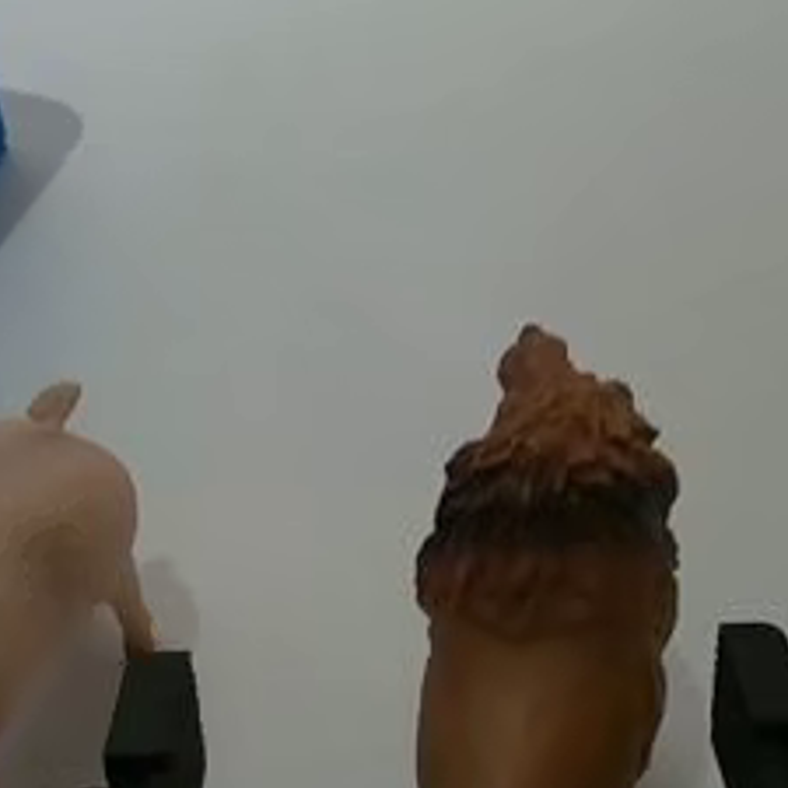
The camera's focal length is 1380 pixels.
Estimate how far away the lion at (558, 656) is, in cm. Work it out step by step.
Physical size ≈ 2.8 cm
Opposite edges: (429, 644), (663, 666)
Apparent size = √((663 - 429)² + (666 - 644)²) = 235 px
Depth = focal length × physical size / apparent size = 1380 × 2.8 / 235 = 16.4 cm
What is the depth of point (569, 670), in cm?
15.7
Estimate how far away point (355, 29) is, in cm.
35.8
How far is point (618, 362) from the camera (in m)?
0.27
